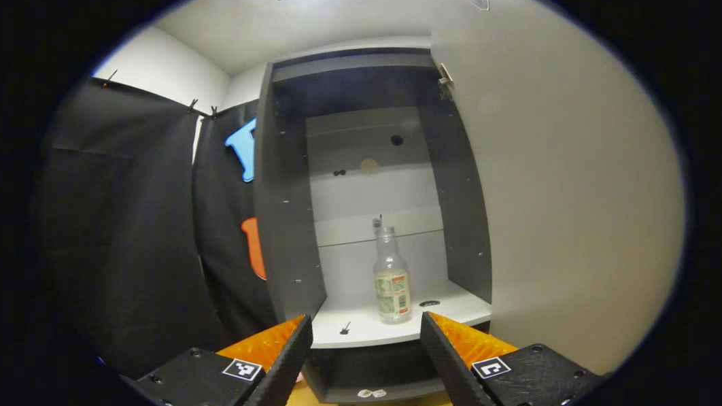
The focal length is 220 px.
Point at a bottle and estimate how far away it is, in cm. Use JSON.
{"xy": [391, 269], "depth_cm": 36.1}
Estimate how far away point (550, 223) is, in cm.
17.7
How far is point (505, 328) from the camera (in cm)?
25.9
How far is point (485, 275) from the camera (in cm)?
35.8
